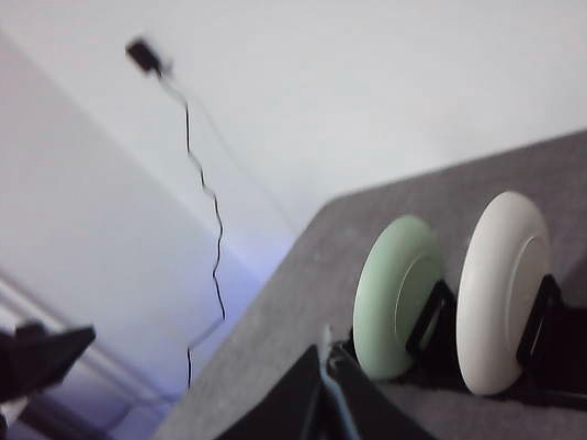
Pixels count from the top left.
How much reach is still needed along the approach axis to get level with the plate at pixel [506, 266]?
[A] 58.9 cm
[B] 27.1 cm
[B]
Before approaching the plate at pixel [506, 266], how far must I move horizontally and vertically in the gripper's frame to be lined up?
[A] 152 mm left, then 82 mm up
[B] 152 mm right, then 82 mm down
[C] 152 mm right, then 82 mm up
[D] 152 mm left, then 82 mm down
[B]
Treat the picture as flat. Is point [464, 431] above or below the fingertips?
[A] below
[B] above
[A]
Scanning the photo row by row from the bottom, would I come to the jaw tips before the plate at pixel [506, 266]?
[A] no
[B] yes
[B]
